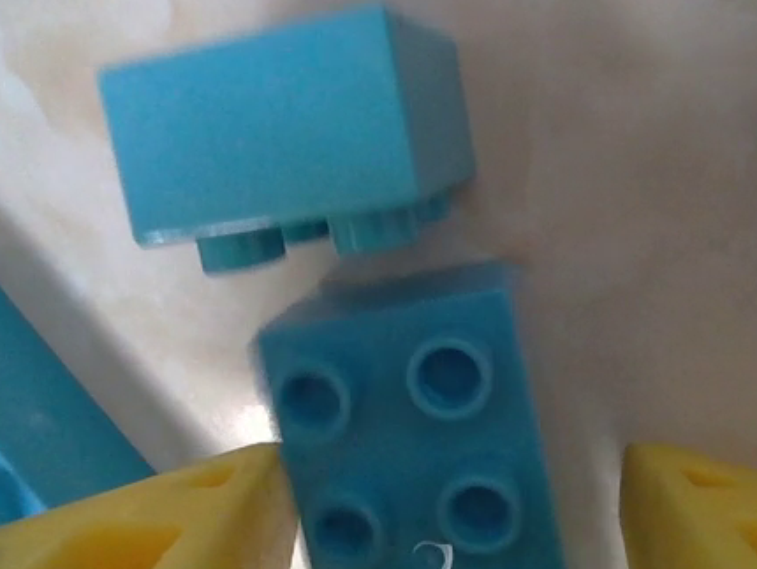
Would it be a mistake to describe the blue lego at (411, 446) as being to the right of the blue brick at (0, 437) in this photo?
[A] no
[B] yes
A
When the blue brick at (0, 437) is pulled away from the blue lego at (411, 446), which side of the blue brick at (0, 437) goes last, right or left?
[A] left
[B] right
B
